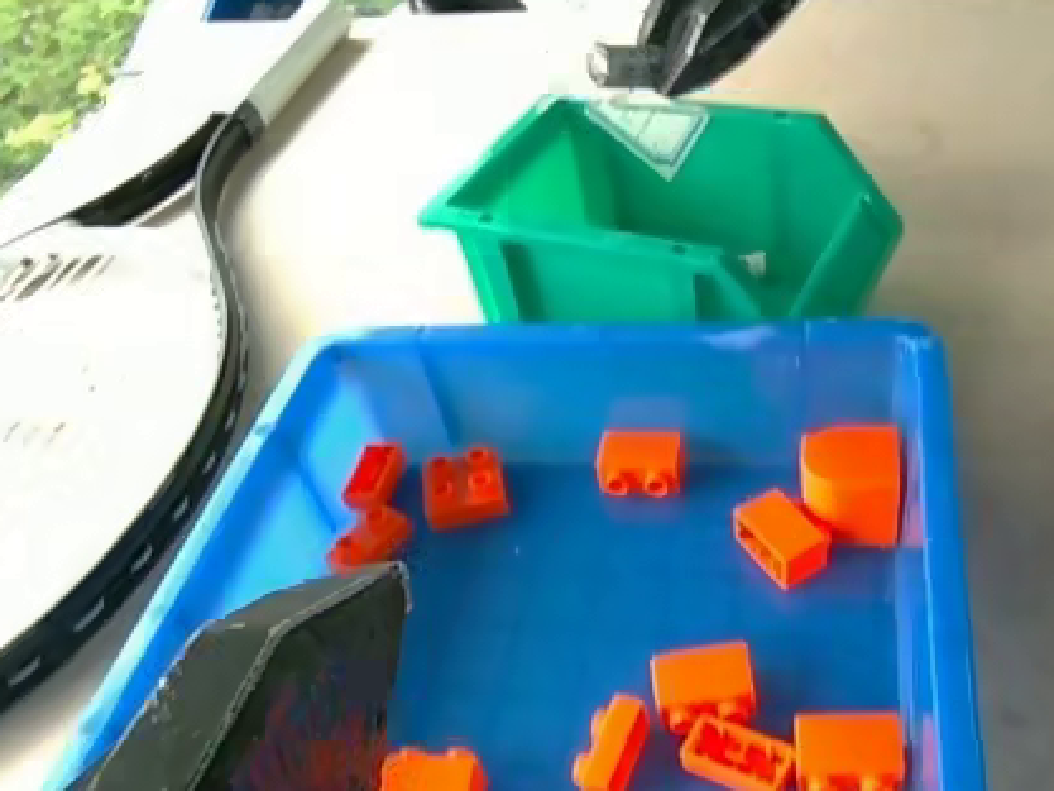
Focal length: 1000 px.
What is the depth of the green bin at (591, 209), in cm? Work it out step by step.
Actual size ≈ 18.8 cm
Edges: (425, 209), (893, 209)
Apparent size = 893 - 425 = 468 px
Depth = focal length · actual size / apparent size = 1000 · 18.8 / 468 = 40.2 cm
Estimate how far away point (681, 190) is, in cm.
44.9
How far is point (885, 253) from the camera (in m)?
0.416
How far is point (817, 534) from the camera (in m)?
0.326
